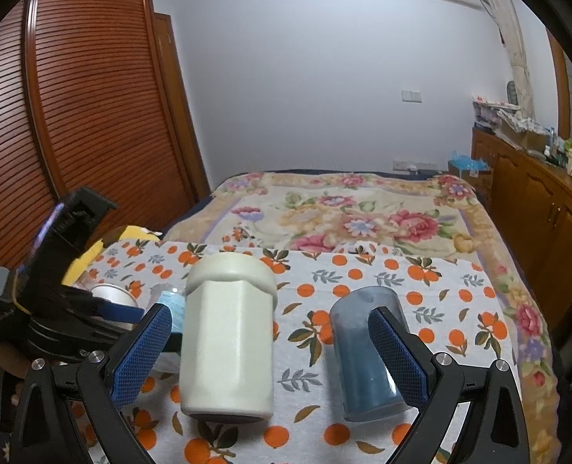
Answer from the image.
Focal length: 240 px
(1) Looking at this photo, would you say the spot at (430, 105) is nearer to the camera than the spot at (223, 134)?
Solution: yes
(2) How far off is the spot at (347, 229) from the spot at (223, 134)? I need it in m.
Solution: 1.71
(3) Out of the spot at (347, 229) and the spot at (373, 119), which one is the farther away?
Solution: spot at (373, 119)
(4) What depth would a depth sensor at the camera report for the spot at (254, 54)? I need it in m.
Solution: 1.57
(5) What depth does the camera see the spot at (383, 157) at? I need it in m.
Solution: 1.85
(6) What distance separates the spot at (259, 52) from the camera? I need it in m.
Solution: 1.56
